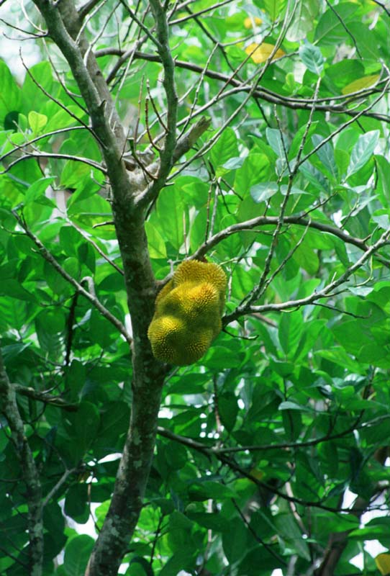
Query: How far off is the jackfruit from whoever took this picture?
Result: 3.13 m
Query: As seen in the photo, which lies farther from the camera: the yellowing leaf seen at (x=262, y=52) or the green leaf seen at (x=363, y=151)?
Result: the yellowing leaf
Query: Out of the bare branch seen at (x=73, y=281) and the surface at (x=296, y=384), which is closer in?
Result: the bare branch seen at (x=73, y=281)
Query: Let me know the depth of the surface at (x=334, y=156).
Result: 3.53 m
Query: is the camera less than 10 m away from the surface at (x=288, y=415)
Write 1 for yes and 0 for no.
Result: 1
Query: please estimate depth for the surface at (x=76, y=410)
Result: 3.87 m
